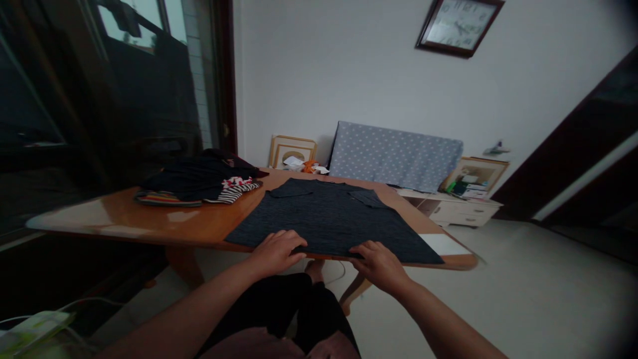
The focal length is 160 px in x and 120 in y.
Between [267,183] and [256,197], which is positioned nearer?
[256,197]

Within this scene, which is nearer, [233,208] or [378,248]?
[378,248]

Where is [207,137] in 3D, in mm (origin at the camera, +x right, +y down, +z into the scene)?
(-1041, -563, 1459)

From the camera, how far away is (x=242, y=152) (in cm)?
173.5

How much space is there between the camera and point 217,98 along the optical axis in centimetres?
125.7

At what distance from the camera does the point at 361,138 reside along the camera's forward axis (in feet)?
4.912

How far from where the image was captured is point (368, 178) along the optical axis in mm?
1741

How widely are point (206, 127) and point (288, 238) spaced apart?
164.7 cm

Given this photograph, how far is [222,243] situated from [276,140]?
159.0 cm

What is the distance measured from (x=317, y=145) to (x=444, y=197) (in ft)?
5.356

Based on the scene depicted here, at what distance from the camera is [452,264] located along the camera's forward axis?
437mm

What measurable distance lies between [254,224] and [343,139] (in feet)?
4.288

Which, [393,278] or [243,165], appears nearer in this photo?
[393,278]

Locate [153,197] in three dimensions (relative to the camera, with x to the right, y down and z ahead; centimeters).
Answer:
(-54.5, 5.6, 52.1)

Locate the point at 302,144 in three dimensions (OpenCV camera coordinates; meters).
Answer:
(-0.201, -0.596, 1.780)

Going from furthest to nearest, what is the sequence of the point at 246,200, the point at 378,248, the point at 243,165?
the point at 243,165 → the point at 246,200 → the point at 378,248

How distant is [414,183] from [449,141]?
0.648m

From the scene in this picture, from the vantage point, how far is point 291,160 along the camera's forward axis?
1.752 meters

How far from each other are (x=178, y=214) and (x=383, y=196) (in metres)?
0.852

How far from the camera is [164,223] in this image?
459mm

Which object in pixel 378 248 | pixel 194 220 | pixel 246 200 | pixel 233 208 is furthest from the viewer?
pixel 246 200

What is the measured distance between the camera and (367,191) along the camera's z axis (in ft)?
2.931

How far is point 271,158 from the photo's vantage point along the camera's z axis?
1.841 meters
